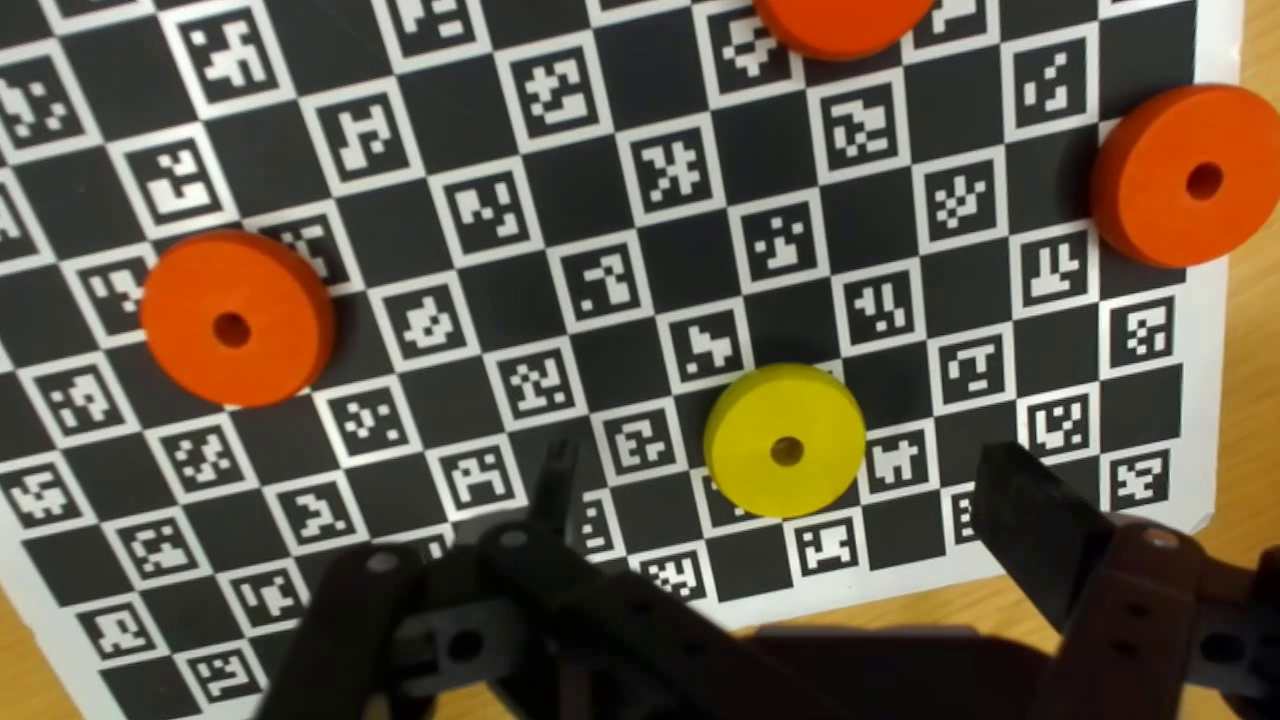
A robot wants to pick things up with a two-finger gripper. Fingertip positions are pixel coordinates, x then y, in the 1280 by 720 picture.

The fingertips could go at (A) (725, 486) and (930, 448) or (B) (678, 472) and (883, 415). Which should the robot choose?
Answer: B

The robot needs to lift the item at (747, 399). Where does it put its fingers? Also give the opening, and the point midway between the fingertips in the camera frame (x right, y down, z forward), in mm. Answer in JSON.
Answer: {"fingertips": [[667, 488], [894, 377]], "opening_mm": 59, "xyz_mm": [32, 16, 173]}

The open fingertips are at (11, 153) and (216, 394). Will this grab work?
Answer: No

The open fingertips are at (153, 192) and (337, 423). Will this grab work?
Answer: Yes

